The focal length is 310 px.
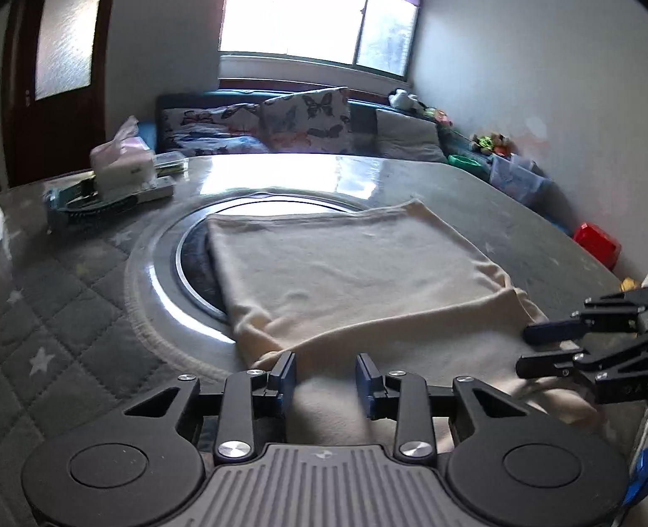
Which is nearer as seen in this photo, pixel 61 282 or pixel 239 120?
pixel 61 282

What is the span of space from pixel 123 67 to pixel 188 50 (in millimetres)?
438

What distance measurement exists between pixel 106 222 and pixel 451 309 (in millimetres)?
362

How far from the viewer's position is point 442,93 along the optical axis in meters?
2.596

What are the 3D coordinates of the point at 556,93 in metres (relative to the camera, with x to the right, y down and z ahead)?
(1.694, -1.296, 1.556)

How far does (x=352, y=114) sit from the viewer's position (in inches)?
82.89

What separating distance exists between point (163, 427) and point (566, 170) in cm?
248.4

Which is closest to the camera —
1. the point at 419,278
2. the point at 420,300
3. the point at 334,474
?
the point at 334,474

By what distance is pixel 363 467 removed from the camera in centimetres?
5.3

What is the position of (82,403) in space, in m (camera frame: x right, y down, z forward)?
(-0.141, 0.078, 0.126)

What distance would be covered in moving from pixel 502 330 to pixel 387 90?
3265 mm

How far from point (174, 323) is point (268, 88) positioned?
7.801 ft

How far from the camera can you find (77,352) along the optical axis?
0.502 ft

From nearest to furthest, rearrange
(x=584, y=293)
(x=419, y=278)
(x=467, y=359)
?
(x=467, y=359) → (x=419, y=278) → (x=584, y=293)

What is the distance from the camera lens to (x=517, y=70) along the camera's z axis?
5.871 feet

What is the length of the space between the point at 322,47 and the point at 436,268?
3.019 m

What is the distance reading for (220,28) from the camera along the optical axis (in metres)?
1.541

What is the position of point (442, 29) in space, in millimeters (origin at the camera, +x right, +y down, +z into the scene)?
(1187, -2411, 2326)

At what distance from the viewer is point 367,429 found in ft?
0.430

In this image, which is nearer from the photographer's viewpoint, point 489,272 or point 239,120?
point 489,272

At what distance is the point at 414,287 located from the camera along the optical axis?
270 mm

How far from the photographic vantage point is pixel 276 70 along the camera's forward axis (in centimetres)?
230.4
